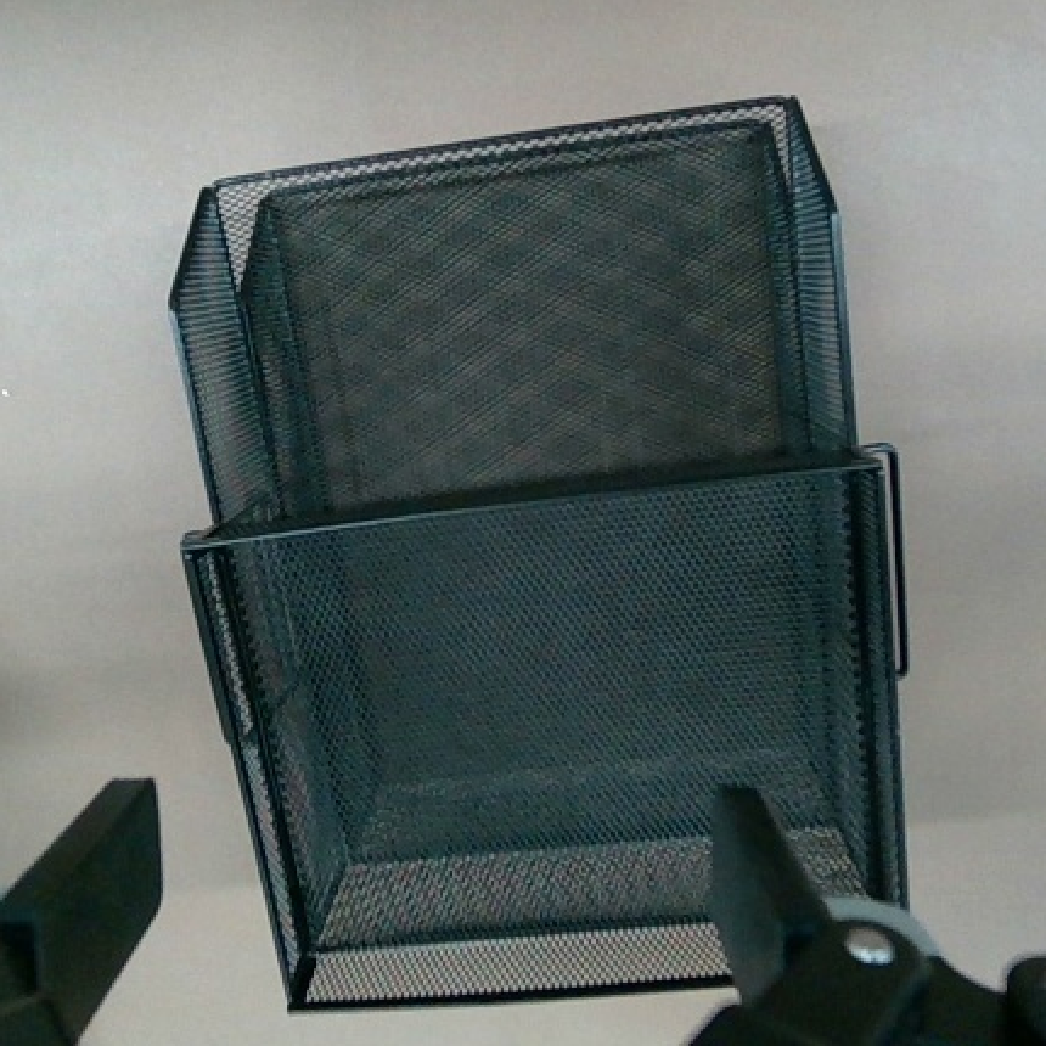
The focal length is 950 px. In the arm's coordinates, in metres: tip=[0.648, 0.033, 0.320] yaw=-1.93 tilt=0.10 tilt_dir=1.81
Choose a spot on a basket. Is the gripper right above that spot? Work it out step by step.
Basket: at (541, 572)
Where the gripper would land: (531, 476)
Error right in the picture ≈ 0.005 m
Error up in the picture ≈ -0.047 m
Picture right, in the arm's axes = (cos(yaw), sin(yaw)) = (cos(-1.93), sin(-1.93)) = (-0.352, -0.936)
Picture up, in the arm's axes = (-sin(yaw), cos(yaw)) = (0.936, -0.352)
Move = error right * picture right + error up * picture up = 0.005 * (-0.352, -0.936) + (-0.047) * (0.936, -0.352) = (-0.046, 0.012) m
Target = tip + move = (0.648, 0.033) + (-0.046, 0.012) = (0.602, 0.045) m
Length of the move = sqrt((-0.046)^2 + 0.012^2) = 0.048 m
Lined up (within 0.02 m)? 0.048 >= 0.02, so no
